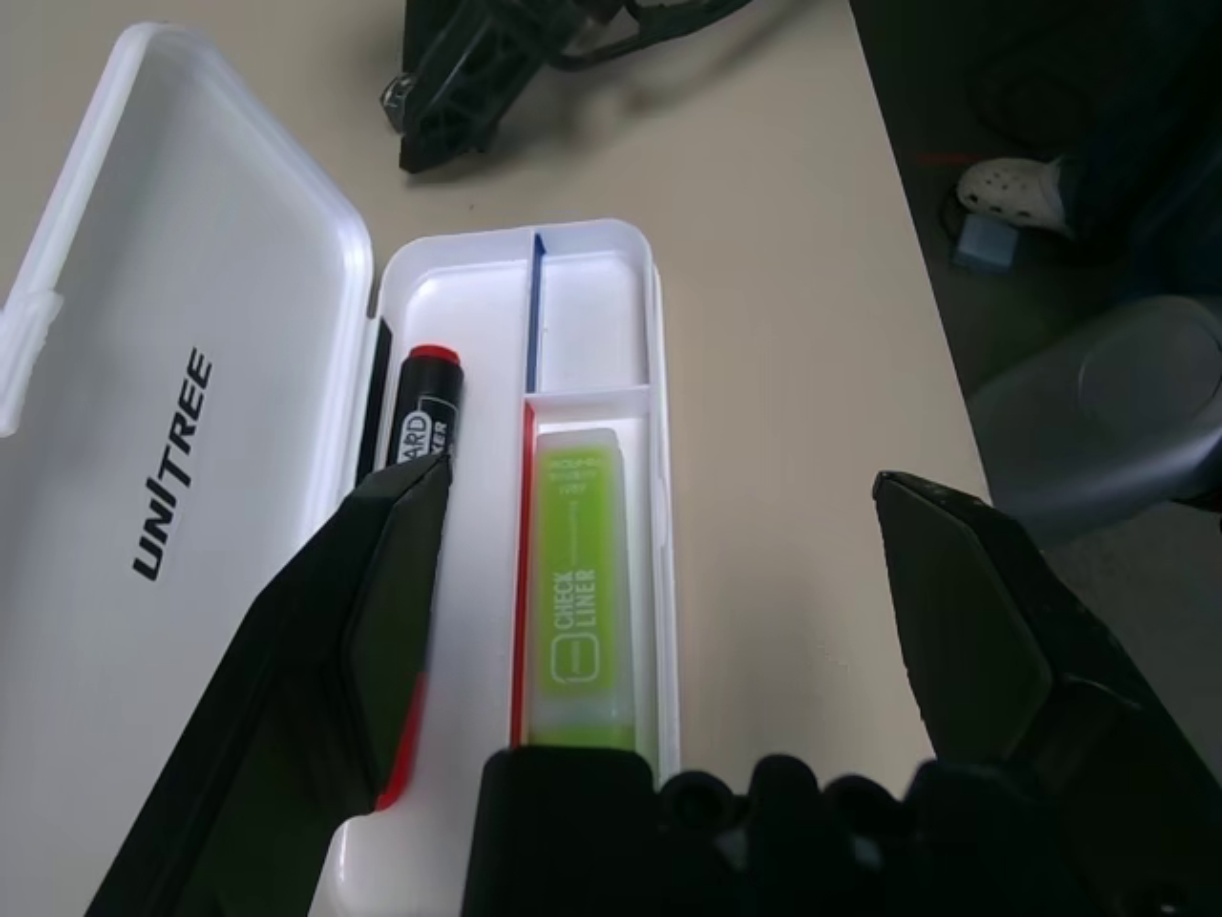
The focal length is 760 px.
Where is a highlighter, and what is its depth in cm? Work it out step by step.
Pixel: (590, 591)
Endpoints: (527, 591), (629, 591)
Size in pixels = 629 − 527 = 102 px
Physical size ≈ 2.5 cm
Distance from the camera = focal length × physical size / size in pixels = 760 × 2.5 / 102 = 18.6 cm
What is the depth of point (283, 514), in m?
0.19
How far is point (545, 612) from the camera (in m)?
0.18
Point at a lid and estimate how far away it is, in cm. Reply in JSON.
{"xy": [172, 383], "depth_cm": 16.6}
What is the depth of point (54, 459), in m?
0.14
